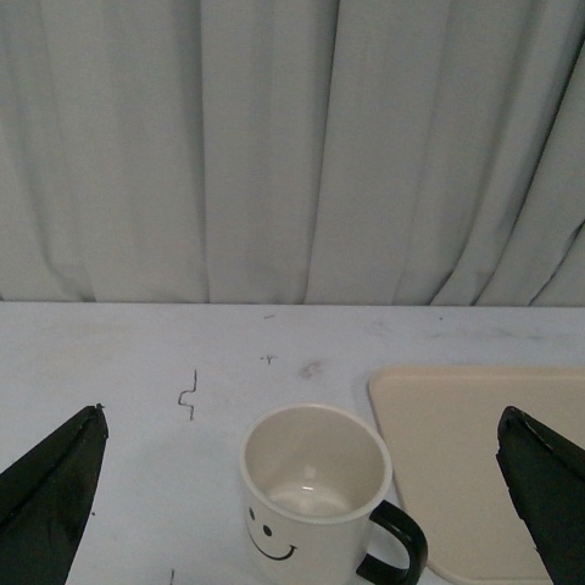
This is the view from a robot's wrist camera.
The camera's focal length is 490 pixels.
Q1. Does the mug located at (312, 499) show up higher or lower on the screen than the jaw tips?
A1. Lower

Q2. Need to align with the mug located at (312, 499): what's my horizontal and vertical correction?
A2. Right: 41 mm / down: 250 mm

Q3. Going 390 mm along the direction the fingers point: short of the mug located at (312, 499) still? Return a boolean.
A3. False

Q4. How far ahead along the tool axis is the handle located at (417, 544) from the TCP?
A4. 89 mm

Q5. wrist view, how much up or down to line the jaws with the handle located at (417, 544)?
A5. Down: 186 mm

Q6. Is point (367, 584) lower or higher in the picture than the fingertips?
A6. Lower

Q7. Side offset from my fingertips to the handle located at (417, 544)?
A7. Right: 86 mm

